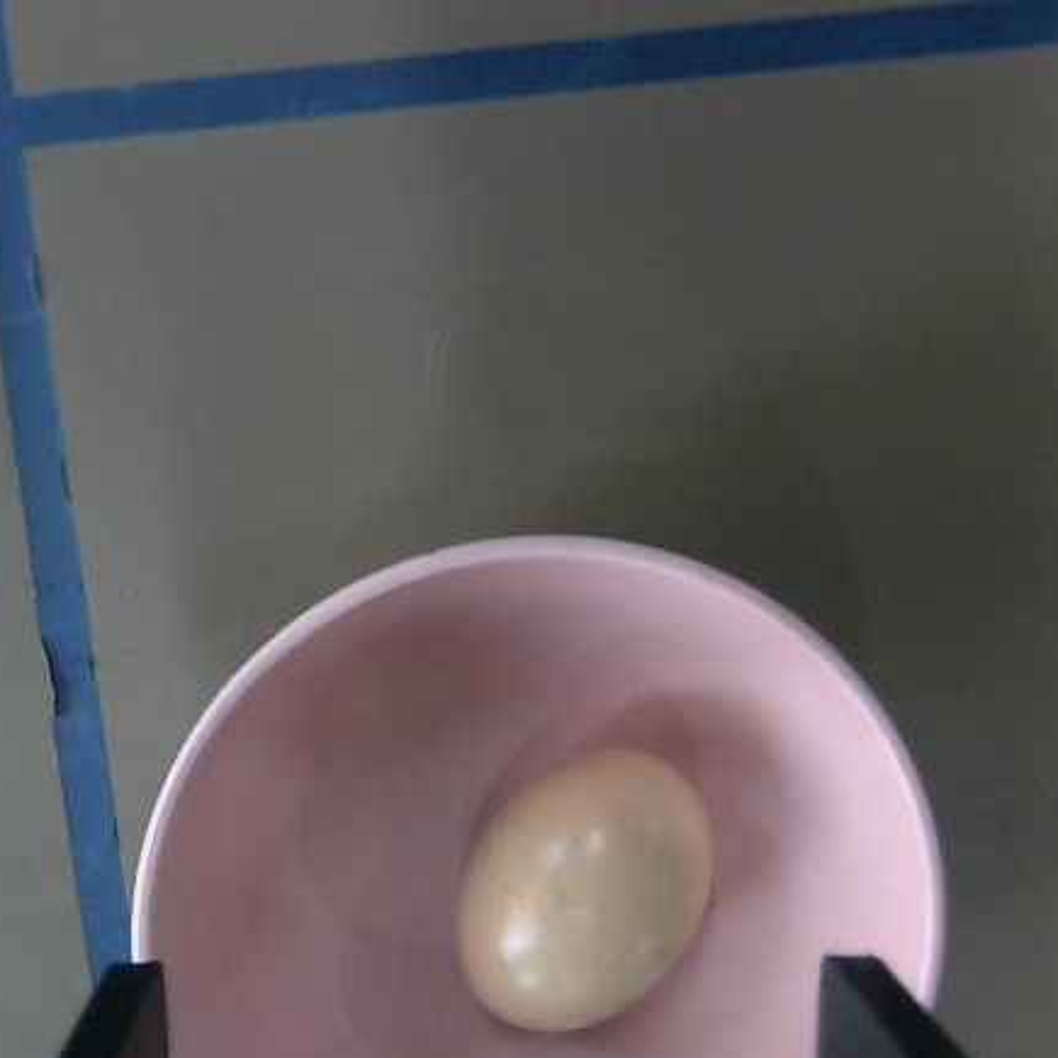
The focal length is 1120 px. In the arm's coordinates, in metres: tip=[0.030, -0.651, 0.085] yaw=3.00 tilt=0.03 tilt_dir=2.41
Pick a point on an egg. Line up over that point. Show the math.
Egg: at (582, 898)
Spot straight below the gripper: (450, 824)
Error right in the image ≈ 0.023 m
Error up in the image ≈ -0.007 m
Image right, in the arm's axes = (cos(yaw), sin(yaw)) = (cos(3.00), sin(3.00)) = (-0.990, 0.141)
Image up, in the arm's axes = (-sin(yaw), cos(yaw)) = (-0.141, -0.990)
Move = error right × image right + error up × image up = 0.023 × (-0.990, 0.141) + (-0.007) × (-0.141, -0.990) = (-0.022, 0.010) m
Goal = tip + move = (0.030, -0.651) + (-0.022, 0.010) = (0.008, -0.641) m
Distance to move = √((-0.022)² + 0.010²) = 0.024 m
Lined up to begin with (within 0.02 m)? 0.024 ≥ 0.02, so no
